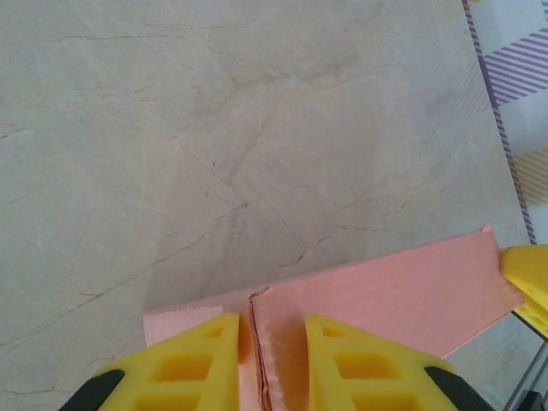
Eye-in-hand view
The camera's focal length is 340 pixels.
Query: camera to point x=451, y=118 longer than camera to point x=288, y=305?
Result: yes
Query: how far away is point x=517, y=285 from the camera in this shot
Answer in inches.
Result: 6.4 inches
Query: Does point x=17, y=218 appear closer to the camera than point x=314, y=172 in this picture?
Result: yes
